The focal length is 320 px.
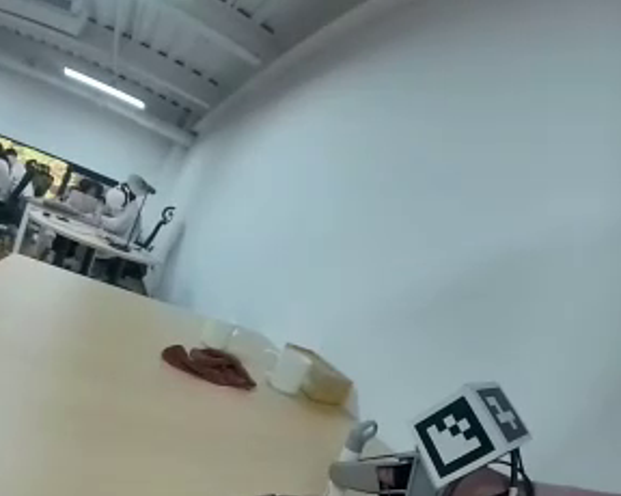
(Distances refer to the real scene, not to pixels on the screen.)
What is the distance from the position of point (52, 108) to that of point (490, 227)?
5.721 meters

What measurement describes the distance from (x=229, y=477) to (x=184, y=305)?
227.0 centimetres

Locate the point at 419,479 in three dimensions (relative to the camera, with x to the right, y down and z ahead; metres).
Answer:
(0.098, 0.190, 0.223)

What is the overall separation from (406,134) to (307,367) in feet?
2.972

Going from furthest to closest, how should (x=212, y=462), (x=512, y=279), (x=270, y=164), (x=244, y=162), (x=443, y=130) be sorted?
(x=244, y=162) → (x=270, y=164) → (x=443, y=130) → (x=512, y=279) → (x=212, y=462)

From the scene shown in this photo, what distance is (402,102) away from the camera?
130.7cm

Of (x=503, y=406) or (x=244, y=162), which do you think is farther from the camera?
(x=244, y=162)

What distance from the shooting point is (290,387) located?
0.781 meters

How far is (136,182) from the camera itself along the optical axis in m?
1.918

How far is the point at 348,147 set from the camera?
4.835 ft

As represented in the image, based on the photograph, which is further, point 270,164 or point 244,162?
point 244,162

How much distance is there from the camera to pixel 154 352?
2.149 feet

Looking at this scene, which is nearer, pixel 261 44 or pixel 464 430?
pixel 464 430

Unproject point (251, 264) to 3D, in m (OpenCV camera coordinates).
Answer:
(-0.320, 0.082, 1.755)

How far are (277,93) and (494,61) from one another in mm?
1990

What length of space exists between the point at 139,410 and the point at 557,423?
743mm

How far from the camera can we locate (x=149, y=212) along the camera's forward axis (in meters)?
4.566

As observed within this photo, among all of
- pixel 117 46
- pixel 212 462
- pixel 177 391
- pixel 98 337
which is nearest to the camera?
pixel 212 462

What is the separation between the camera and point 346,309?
3.455ft

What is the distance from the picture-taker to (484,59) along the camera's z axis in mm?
1055

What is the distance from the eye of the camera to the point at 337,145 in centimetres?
156.2

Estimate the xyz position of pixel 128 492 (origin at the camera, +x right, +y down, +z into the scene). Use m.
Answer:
(-0.196, 0.252, 0.249)

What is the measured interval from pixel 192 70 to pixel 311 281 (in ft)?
13.625
